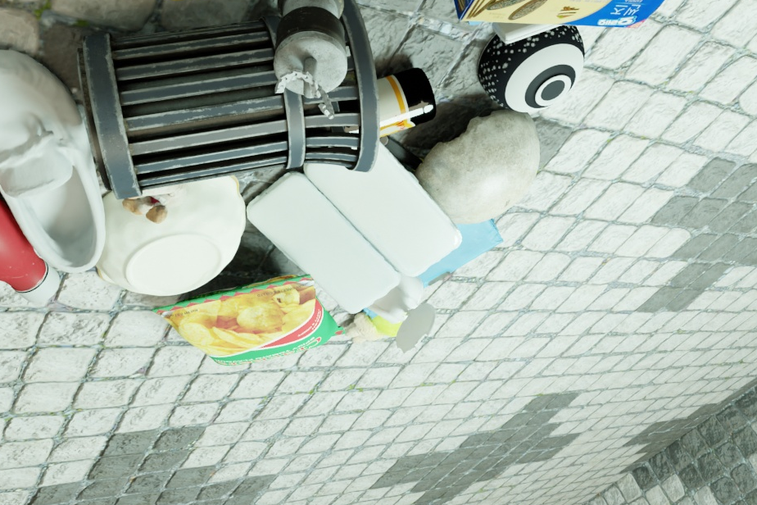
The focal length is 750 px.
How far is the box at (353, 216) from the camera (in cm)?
89.6
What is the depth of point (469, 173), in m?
0.883
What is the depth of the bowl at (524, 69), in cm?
83.7
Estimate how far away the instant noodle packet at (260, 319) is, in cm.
100.1
